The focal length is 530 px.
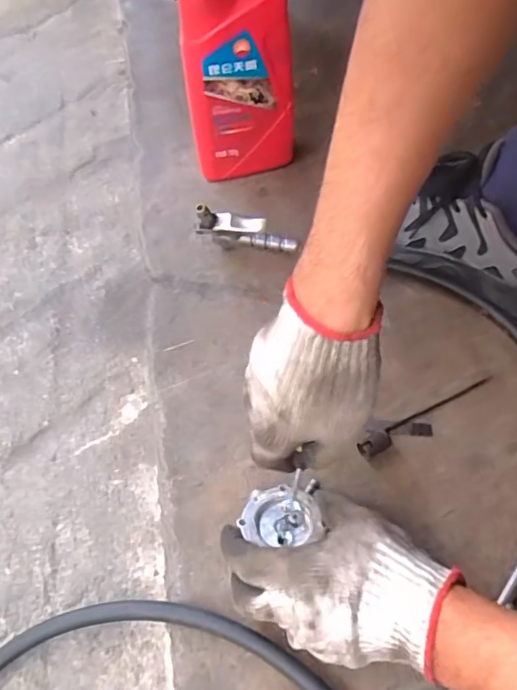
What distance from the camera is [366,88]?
0.25 meters

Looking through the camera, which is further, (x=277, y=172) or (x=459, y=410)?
(x=277, y=172)

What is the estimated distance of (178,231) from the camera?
0.60m

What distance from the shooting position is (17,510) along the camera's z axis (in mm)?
462

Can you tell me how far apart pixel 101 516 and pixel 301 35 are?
28.18 inches

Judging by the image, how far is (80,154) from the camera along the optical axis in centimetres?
71.9

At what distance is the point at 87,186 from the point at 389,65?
1.719 ft

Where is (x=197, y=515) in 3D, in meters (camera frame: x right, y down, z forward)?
(-0.049, 0.138, 0.430)

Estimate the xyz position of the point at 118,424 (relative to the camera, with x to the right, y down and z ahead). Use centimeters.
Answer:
(-13.0, 7.4, 49.2)

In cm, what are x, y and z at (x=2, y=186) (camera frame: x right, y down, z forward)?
(-33.4, -20.6, 69.5)

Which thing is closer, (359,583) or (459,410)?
(359,583)

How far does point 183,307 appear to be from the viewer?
543mm

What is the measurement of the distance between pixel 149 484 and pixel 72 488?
0.228 feet

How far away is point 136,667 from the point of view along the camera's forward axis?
387mm

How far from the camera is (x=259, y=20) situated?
0.51 m

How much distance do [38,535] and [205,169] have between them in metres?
0.43

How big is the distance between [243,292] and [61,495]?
26.0 centimetres

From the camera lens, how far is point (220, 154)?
24.14 inches

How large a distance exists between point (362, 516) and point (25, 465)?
0.31 meters

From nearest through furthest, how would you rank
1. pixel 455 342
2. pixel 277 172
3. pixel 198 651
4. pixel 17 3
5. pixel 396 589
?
pixel 396 589
pixel 198 651
pixel 455 342
pixel 277 172
pixel 17 3

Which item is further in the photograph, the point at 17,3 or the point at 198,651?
the point at 17,3

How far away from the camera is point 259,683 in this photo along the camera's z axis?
0.37 meters

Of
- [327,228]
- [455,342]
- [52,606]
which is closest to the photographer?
[327,228]
